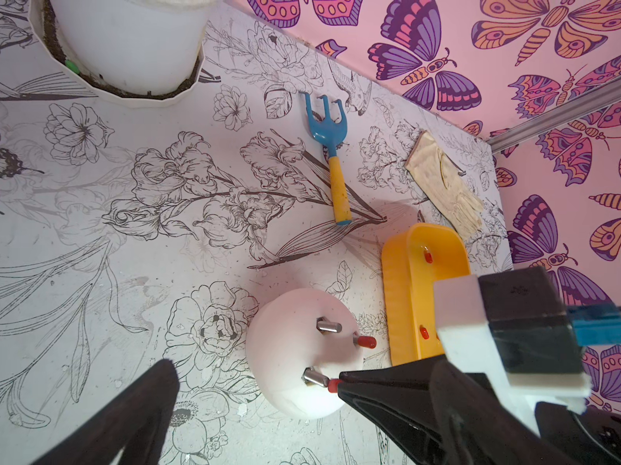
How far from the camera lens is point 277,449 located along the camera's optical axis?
11.98 inches

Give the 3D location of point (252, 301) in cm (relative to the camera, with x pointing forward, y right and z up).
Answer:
(32.1, -7.2, -8.0)

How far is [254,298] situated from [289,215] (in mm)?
117

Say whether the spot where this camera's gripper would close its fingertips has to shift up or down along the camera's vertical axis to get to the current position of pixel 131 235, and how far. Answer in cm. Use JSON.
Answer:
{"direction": "up", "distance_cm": 4.7}

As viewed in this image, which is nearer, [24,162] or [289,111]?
[24,162]

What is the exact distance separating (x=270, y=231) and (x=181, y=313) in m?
0.139

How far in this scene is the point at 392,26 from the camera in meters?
0.467

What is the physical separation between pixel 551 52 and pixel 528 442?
0.743 m

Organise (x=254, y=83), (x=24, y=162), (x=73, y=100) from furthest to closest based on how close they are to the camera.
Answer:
(x=254, y=83) → (x=73, y=100) → (x=24, y=162)

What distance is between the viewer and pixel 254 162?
360mm

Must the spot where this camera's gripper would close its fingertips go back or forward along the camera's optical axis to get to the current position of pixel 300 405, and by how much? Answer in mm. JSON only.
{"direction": "forward", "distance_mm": 133}

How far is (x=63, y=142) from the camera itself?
253 mm

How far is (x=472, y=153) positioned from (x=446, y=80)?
21.9 centimetres

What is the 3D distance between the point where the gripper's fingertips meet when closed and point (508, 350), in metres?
0.082

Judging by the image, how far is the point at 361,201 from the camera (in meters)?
0.455

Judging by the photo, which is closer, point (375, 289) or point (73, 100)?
point (73, 100)

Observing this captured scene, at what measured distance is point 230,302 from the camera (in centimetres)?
30.8

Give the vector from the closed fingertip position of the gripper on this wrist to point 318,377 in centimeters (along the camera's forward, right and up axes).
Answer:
(12.0, 0.8, -6.2)

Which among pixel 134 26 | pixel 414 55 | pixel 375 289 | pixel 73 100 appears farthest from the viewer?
pixel 414 55

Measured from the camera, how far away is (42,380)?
0.709 ft

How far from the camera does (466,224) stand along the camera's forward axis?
0.604 m

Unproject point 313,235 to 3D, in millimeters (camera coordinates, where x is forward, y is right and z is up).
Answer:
(388, 3, -4)

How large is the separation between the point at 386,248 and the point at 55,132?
1.439ft

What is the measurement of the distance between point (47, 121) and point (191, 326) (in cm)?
23.9

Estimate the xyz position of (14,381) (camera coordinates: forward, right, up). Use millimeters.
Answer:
(208, -240, -113)

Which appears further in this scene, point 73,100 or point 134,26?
point 73,100

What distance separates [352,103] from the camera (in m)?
0.495
